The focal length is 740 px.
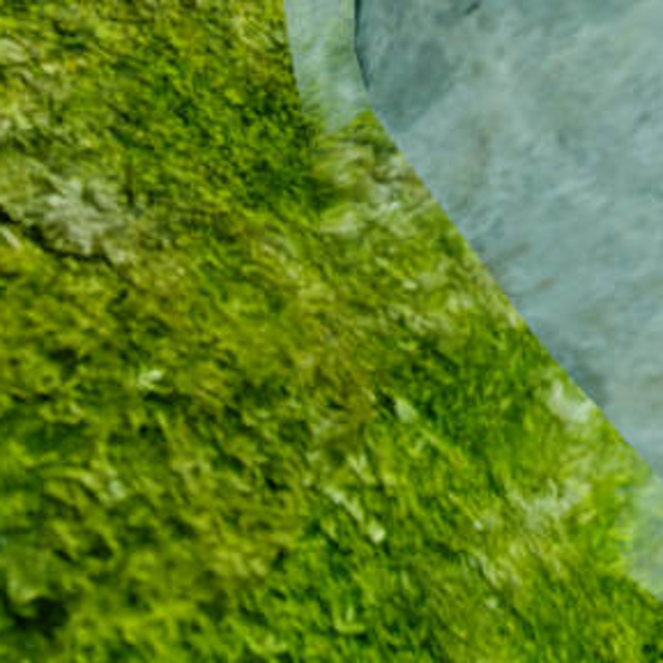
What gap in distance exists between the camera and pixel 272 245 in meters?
0.70

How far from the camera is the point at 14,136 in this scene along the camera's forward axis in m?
0.58

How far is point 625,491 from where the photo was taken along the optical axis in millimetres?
781

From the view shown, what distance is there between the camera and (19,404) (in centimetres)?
53

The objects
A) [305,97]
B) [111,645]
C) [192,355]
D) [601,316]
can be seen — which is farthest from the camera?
[305,97]

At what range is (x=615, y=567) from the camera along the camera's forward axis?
0.79 m

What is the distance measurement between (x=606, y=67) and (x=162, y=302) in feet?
1.38

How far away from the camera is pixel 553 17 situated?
2.00 ft

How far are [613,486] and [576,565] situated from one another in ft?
0.27

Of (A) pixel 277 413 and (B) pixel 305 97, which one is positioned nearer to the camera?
(A) pixel 277 413

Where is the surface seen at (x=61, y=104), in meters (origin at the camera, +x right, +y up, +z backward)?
(-0.24, 0.20, -0.62)

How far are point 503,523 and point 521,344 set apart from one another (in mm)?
170

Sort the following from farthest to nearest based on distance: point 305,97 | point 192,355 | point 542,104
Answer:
1. point 305,97
2. point 542,104
3. point 192,355

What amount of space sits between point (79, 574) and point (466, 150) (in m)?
0.51

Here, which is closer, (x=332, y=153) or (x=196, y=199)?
(x=196, y=199)

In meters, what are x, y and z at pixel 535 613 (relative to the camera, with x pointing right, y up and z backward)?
(0.17, -0.24, -0.71)

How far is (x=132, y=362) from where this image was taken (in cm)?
57

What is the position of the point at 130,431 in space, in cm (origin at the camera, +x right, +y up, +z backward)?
(-15, -7, -55)

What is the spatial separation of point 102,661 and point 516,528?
0.40 meters

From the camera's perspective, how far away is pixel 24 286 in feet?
1.82

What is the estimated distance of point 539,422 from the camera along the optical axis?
2.53 feet

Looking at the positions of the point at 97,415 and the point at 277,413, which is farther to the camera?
the point at 277,413

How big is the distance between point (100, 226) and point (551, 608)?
524 mm
